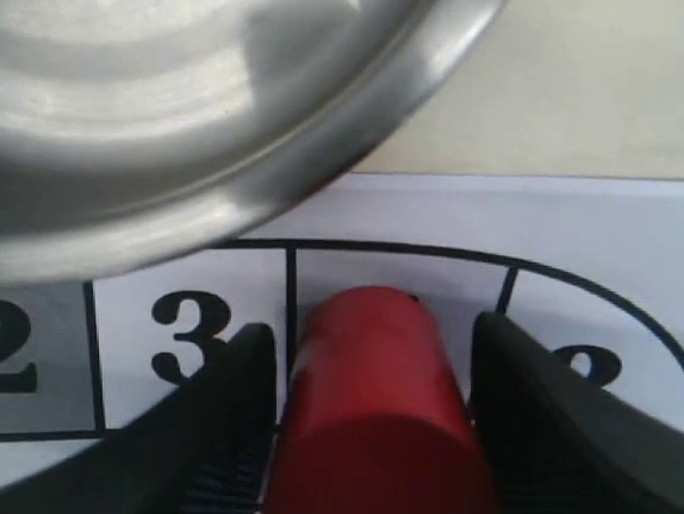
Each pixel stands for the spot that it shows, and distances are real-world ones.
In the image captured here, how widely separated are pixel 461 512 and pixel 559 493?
0.045 feet

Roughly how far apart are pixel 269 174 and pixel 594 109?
0.077 m

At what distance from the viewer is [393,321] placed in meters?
0.116

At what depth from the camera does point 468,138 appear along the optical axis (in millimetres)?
125

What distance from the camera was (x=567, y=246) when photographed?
0.131m

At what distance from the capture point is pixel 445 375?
0.103m

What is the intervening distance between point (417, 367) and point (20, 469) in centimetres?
10.8

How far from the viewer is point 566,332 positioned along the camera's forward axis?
0.448ft

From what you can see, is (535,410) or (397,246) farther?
(397,246)

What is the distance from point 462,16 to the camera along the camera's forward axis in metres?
0.078

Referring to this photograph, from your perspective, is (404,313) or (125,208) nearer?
(125,208)

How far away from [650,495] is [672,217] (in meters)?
0.091

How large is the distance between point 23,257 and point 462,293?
0.088 m

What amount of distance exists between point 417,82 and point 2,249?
6.5 centimetres

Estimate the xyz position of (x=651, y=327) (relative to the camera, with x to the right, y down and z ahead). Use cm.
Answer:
(7.1, 1.6, 13.6)

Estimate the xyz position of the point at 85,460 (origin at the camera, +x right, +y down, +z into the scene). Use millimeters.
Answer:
(-29, 23, 70)

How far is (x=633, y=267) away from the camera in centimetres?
13.2

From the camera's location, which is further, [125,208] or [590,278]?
[590,278]

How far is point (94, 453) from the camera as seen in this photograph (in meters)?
0.072

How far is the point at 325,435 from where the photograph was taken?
8.2 cm

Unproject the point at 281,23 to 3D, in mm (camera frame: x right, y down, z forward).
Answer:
(-12, -48, 118)
